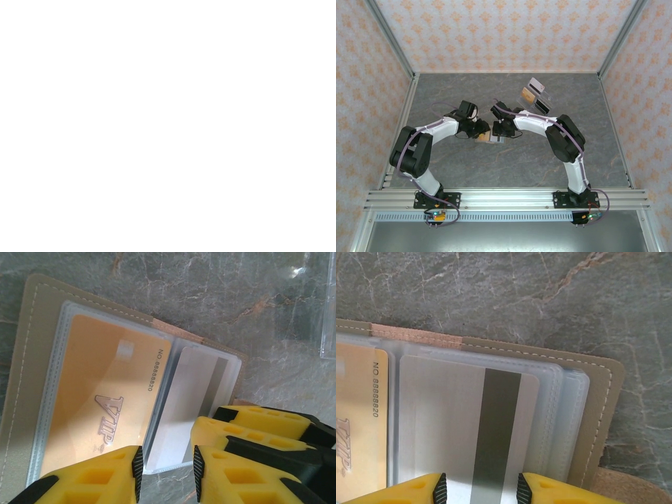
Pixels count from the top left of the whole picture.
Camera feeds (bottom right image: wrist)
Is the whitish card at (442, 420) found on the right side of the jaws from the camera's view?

no

